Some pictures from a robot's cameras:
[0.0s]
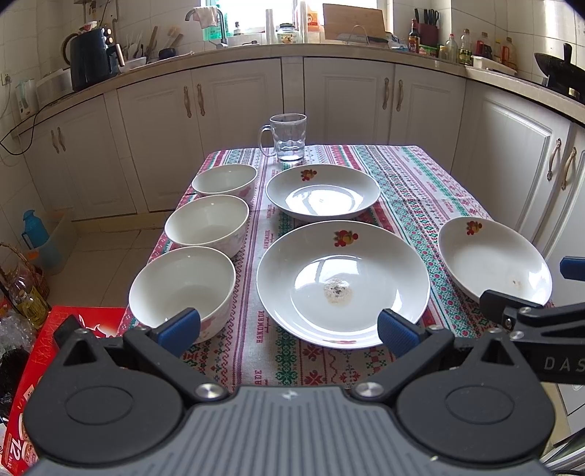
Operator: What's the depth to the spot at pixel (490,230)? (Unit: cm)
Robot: It's 32.8 centimetres away.
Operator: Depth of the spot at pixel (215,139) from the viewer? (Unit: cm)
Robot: 109.3 centimetres, roughly.
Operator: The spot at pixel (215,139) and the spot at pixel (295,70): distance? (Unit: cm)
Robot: 45.1 centimetres or so.
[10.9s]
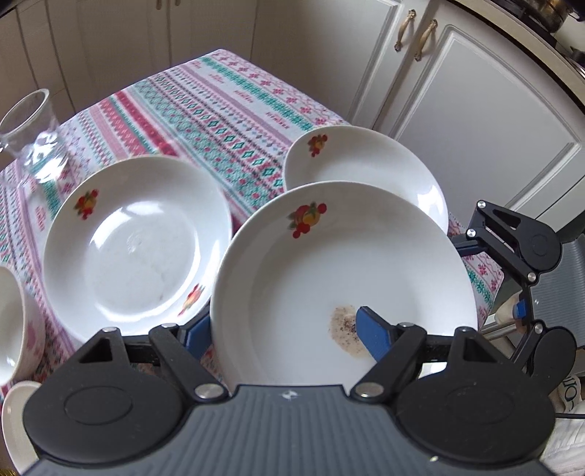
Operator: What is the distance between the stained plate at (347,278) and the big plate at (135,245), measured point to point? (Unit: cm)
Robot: Just about 18.8 centimetres.
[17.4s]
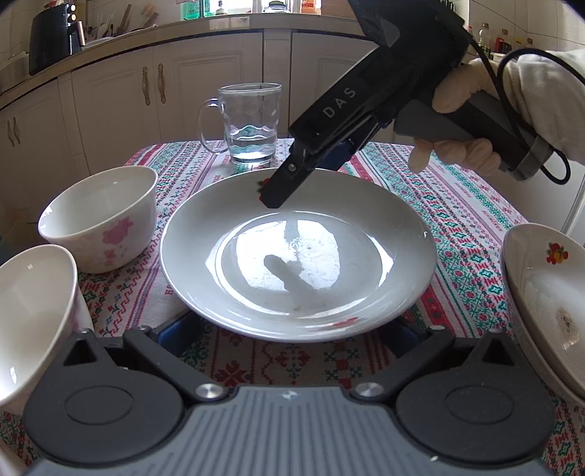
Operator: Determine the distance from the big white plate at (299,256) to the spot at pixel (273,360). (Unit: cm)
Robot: I get 7.7 centimetres.
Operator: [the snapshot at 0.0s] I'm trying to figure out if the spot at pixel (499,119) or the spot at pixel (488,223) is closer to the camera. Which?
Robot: It looks like the spot at pixel (488,223) is nearer.
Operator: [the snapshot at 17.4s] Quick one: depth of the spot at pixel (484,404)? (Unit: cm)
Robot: Roughly 4.4 centimetres from the viewpoint.
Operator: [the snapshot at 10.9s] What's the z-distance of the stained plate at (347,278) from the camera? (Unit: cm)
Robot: I'd say 17.1 centimetres.
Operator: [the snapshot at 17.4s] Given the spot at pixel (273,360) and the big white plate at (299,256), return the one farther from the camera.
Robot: It would be the big white plate at (299,256).
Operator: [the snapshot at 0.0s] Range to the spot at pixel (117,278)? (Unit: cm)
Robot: Around 109.0 centimetres.
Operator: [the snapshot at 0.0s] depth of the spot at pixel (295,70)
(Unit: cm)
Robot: It's about 91.5 centimetres away.
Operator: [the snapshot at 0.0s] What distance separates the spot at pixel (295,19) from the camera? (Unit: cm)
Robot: I'd say 108.5 centimetres.
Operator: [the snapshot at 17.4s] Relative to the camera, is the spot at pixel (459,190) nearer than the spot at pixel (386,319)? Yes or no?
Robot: No.
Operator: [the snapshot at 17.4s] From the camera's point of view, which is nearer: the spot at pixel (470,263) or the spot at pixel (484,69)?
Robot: Pretty sure it's the spot at pixel (484,69).
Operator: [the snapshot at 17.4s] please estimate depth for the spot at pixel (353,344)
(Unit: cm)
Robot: 14.1 centimetres.
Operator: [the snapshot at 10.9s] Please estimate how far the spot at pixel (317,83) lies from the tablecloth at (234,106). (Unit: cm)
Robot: Straight line: 68.7 centimetres.
